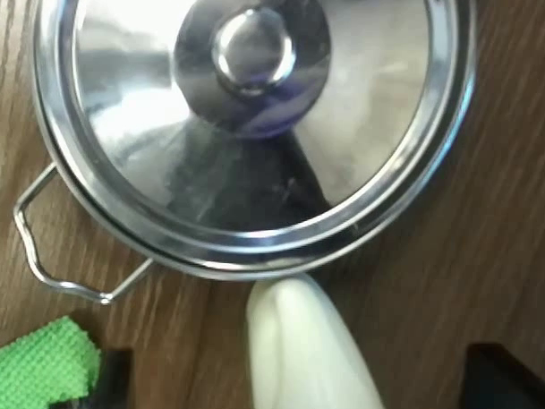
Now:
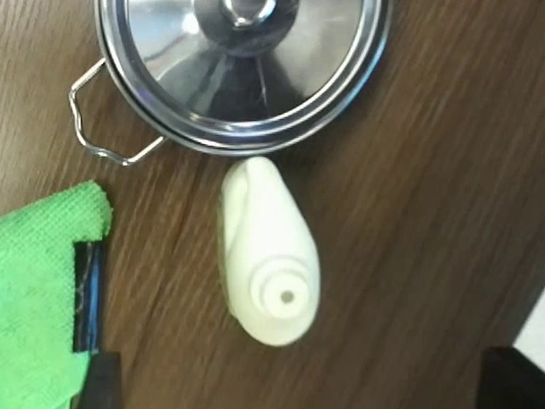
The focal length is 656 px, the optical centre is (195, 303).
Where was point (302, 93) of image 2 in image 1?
[350, 181]
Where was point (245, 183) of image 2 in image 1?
[275, 316]
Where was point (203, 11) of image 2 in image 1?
[189, 79]
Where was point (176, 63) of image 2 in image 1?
[159, 159]
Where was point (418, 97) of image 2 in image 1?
[517, 158]
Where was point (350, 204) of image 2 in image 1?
[431, 313]
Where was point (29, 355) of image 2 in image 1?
out of view
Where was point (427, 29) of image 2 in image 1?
[522, 61]
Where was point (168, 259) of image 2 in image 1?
[183, 408]
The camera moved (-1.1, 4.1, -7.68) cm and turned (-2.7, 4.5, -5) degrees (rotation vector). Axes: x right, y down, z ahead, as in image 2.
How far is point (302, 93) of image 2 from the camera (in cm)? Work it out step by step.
Match in image 1: (350, 181)
Lens distortion: small
Corrected for the turn = (350, 181) rotated by (2.7, -4.5, 5) degrees = (309, 163)
Disparity in y = 163 - 93 = 70 px
Pixels from centre = 163 - 303 = -140 px
Depth = (focal length × move down - pixels from centre × move ahead) / disparity = (656 × 4.1 - (-140) × (-7.68)) / 70 = (2689.6 - 1075.2) / 70 = 1614.4 / 70 = 23.1 cm
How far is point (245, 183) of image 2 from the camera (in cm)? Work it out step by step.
Match in image 1: (275, 316)
Lens distortion: small
Corrected for the turn = (275, 316) rotated by (2.7, -4.5, 5) degrees = (223, 290)
Disparity in y = 290 - 183 = 107 px
Pixels from centre = 290 - 303 = -13 px
Depth = (focal length × move down - pixels from centre × move ahead) / disparity = (656 × 4.1 - (-13) × (-7.68)) / 107 = (2689.6 - 99.84) / 107 = 2589.76 / 107 = 24.2 cm
